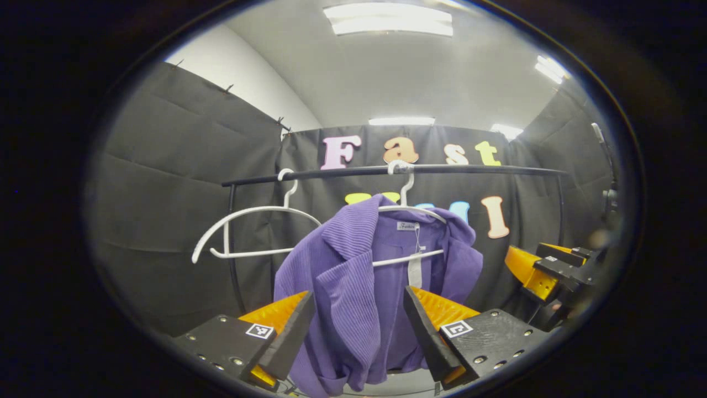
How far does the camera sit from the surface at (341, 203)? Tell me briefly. The depth is 104.0 centimetres.
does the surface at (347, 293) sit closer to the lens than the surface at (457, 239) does Yes.
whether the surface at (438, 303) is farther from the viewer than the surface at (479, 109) No.
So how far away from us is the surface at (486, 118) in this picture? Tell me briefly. Its depth is about 189.8 centimetres.
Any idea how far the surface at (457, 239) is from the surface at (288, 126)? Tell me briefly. Close to 167.5 centimetres.
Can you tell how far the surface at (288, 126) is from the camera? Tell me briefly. Looks like 146.2 centimetres.
